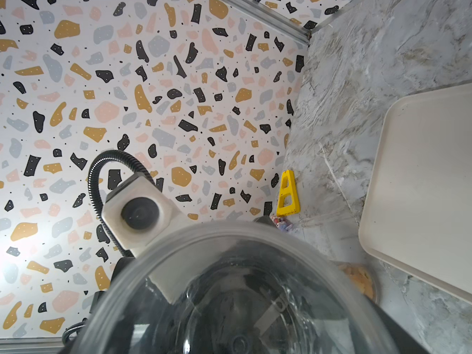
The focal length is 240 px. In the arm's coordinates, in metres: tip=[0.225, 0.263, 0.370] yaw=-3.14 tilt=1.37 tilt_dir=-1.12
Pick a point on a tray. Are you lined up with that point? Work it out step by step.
Tray: pixel (440, 182)
Where the gripper would land if it went straight down: right of the image
Offset right in the image ≈ -0.041 m
Offset up in the image ≈ 0.183 m
Image right, in the arm's axes = (cos(yaw), sin(yaw)) = (cos(-3.14), sin(-3.14)) = (-1.000, -0.002)
Image up, in the arm's axes = (-sin(yaw), cos(yaw)) = (0.002, -1.000)
Move = offset right · image right + offset up · image up = -0.041 · (-1.000, -0.002) + 0.183 · (0.002, -1.000) = (0.041, -0.183) m
Goal = tip + move = (0.225, 0.263) + (0.041, -0.183) = (0.266, 0.080) m
Distance to move = √(0.041² + (-0.183)²) = 0.188 m
Lined up (within 0.02 m)? 0.188 ≥ 0.02, so no
